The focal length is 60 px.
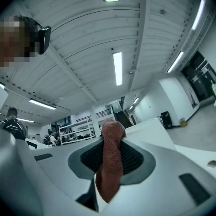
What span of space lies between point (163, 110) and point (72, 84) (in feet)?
14.09

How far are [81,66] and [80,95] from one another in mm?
1569

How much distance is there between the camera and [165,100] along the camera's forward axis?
233.6cm

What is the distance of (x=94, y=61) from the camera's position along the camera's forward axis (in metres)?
1.57

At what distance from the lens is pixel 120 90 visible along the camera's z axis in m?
3.50

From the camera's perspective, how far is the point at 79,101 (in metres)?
3.31

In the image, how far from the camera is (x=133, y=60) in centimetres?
174.7

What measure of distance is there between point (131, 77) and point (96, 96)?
195.2 centimetres

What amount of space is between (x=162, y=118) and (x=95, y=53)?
394.5 cm

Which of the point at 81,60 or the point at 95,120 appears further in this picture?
the point at 95,120

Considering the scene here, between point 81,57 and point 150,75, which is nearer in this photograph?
point 81,57

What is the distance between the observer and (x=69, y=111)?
387.4 cm

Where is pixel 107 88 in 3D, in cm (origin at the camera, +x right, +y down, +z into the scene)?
(-1.6, -94.5, 298.6)

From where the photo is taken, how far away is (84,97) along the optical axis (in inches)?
125.92

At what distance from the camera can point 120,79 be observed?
6.371ft

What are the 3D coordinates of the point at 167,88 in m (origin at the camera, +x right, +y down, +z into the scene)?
(2.760, -0.911, 2.185)

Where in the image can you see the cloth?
(112, 162)

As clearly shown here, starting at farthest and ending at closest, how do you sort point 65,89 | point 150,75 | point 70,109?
point 70,109, point 150,75, point 65,89
